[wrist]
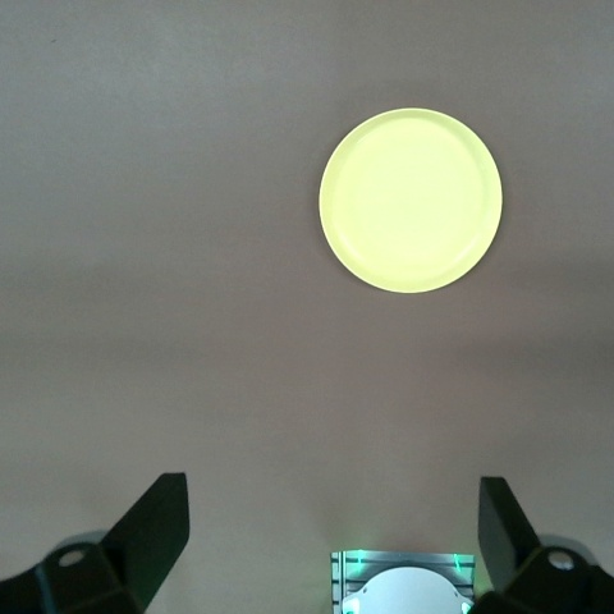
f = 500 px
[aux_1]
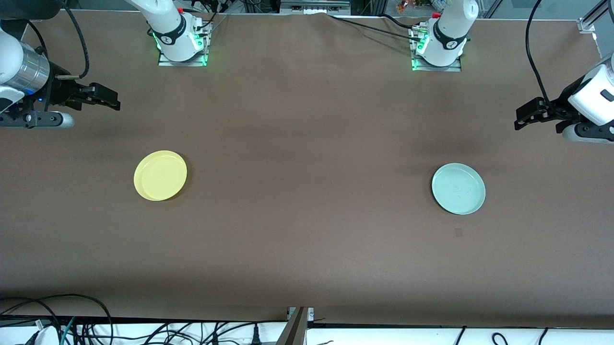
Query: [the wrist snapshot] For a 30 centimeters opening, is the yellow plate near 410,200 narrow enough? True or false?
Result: True
